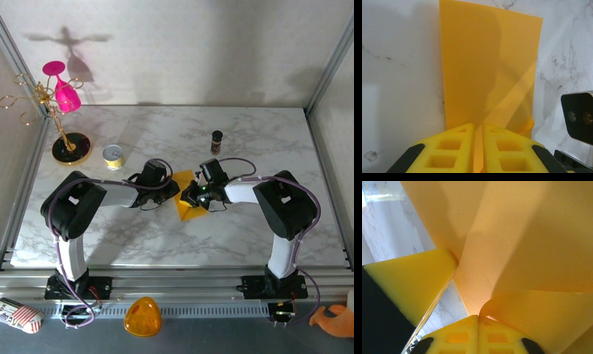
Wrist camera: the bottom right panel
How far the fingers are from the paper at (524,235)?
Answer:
6.6 centimeters.
